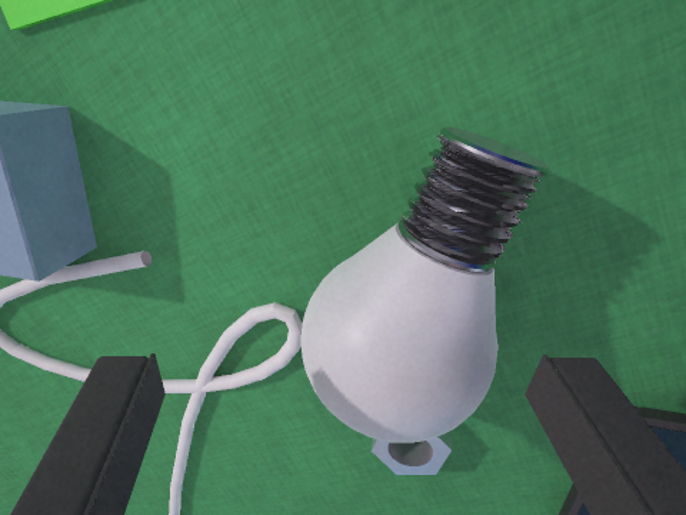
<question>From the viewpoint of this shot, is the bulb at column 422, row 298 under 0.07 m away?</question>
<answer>Nope</answer>
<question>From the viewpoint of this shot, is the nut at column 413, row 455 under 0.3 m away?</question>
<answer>Yep</answer>
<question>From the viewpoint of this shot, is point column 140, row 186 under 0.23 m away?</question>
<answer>Yep</answer>
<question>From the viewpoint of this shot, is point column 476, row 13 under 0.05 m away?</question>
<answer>Nope</answer>
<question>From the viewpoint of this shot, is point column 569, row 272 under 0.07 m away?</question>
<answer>Nope</answer>
